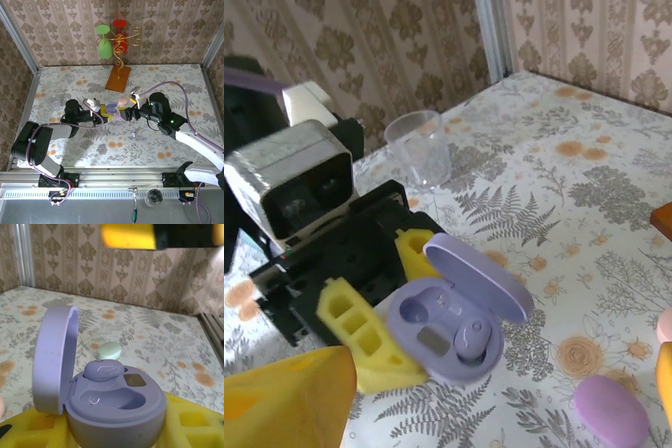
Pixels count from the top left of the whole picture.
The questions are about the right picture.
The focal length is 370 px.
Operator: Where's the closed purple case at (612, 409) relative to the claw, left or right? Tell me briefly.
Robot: Right, no doubt.
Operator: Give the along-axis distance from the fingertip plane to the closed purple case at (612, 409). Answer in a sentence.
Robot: That'd be 12.1 cm.
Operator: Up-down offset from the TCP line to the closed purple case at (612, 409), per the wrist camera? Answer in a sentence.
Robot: Offset is 17.5 cm down.
